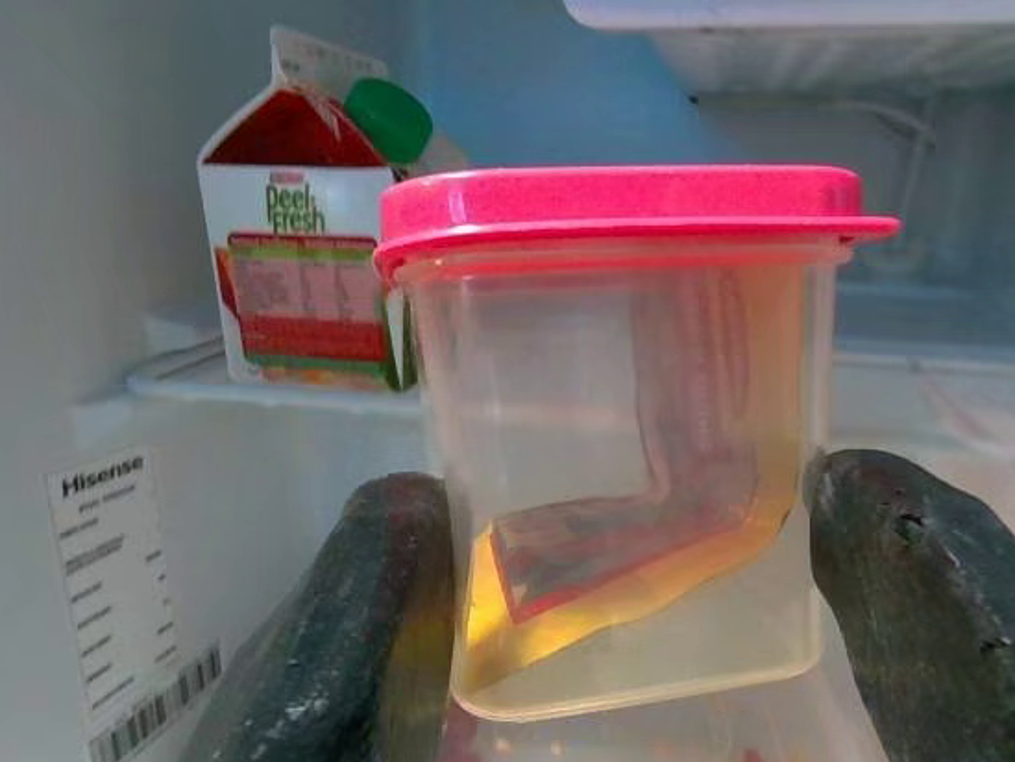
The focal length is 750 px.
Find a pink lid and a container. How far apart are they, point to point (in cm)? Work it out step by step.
Pink lid: pixel (553, 202), depth: about 8.6 cm
Container: pixel (623, 322), depth: about 9.7 cm
Offset in the image plane: about 1.5 cm
Depth offset = 9.7 - 8.6 = 1.1 cm
Straight-line distance = sqrt(offset in the image plane^2 + depth offset^2) = sqrt(1.5^2 + 1.1^2) = 1.9 cm
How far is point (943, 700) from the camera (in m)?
0.067
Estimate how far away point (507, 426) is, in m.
0.101
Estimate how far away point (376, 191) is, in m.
0.227
